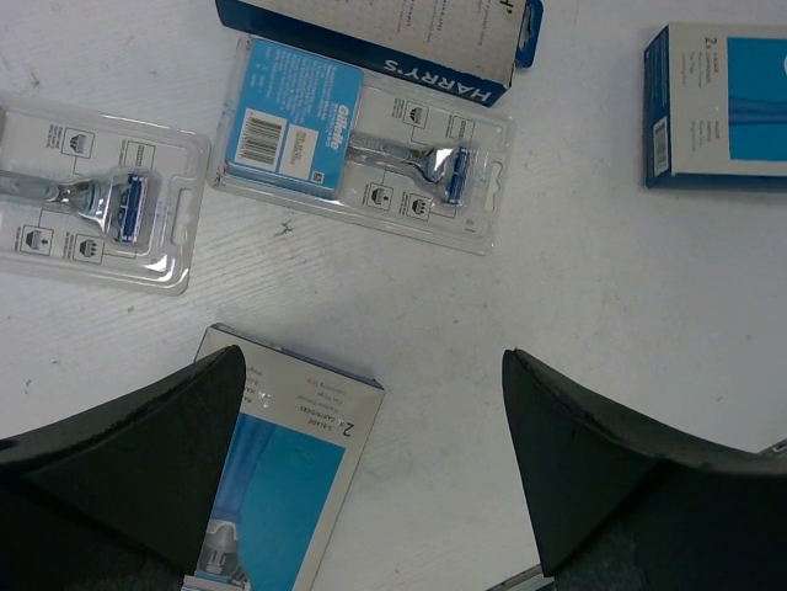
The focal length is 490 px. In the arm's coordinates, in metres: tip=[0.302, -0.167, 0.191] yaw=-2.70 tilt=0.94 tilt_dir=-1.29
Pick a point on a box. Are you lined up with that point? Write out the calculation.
Box: pixel (715, 76)
Going straight down, the gripper lands at: (328, 336)
Gap right in the picture ≈ 0.268 m
Gap up in the picture ≈ 0.185 m
Picture right, in the arm's axes = (cos(yaw), sin(yaw)) = (cos(-2.70), sin(-2.70)) = (-0.904, -0.427)
Picture up, in the arm's axes = (-sin(yaw), cos(yaw)) = (0.427, -0.904)
Move = gap right · picture right + gap up · picture up = 0.268 · (-0.904, -0.427) + 0.185 · (0.427, -0.904) = (-0.163, -0.282) m
Goal = tip + move = (0.302, -0.167) + (-0.163, -0.282) = (0.139, -0.449) m
Distance to move = √((-0.163)² + (-0.282)²) = 0.326 m
Lined up (within 0.02 m)? 0.326 ≥ 0.02, so no
